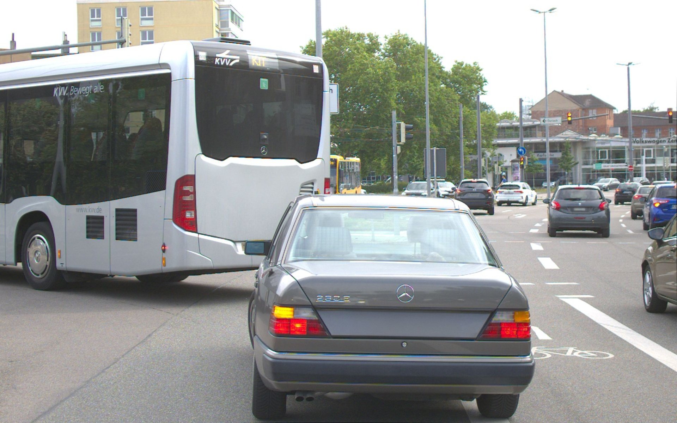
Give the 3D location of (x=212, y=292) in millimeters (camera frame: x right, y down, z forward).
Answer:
(-1693, 1160, 16466)

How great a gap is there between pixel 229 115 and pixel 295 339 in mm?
8144

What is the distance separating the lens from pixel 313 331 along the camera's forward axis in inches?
257

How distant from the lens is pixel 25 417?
7813 millimetres

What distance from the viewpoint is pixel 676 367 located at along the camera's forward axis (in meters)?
10.2

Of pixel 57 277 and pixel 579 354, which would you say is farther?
pixel 57 277

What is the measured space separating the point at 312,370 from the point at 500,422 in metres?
1.32

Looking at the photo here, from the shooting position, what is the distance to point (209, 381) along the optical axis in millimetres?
9316

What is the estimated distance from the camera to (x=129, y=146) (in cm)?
1508

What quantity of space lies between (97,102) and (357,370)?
43.2ft

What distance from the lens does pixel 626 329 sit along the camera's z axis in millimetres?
12689

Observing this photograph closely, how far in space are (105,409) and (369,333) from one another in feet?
8.36

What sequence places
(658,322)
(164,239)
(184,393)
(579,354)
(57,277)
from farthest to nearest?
(57,277)
(164,239)
(658,322)
(579,354)
(184,393)

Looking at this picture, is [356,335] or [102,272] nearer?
[356,335]

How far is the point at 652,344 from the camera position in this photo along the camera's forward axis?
1155 cm

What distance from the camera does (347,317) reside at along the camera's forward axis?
21.6 feet

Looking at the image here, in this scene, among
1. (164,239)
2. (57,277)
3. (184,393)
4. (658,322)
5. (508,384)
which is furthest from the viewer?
(57,277)

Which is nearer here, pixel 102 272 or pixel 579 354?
pixel 579 354

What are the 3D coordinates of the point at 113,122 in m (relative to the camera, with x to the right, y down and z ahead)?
(-3.58, -1.36, 19.37)

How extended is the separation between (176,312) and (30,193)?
412cm

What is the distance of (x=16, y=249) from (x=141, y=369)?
26.2 feet

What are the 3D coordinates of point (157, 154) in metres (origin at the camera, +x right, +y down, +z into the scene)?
(-2.21, -0.64, 14.92)

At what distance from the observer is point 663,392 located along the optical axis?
8.95 meters
